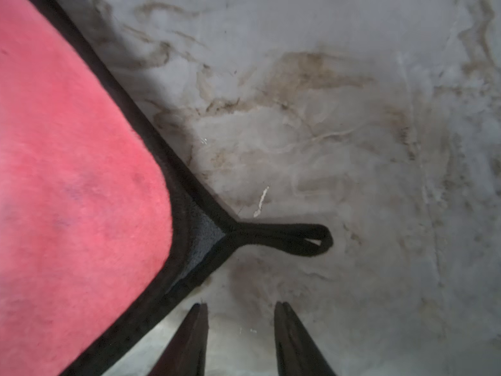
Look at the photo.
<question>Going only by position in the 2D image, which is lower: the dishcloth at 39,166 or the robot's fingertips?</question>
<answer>the robot's fingertips</answer>
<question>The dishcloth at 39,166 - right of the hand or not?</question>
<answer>no</answer>
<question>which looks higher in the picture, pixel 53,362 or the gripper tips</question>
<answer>the gripper tips</answer>
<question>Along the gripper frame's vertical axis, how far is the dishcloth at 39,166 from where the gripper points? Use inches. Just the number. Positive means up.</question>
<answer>2.1</answer>
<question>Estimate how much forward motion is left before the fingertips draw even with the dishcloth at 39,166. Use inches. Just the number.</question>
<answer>1.1</answer>
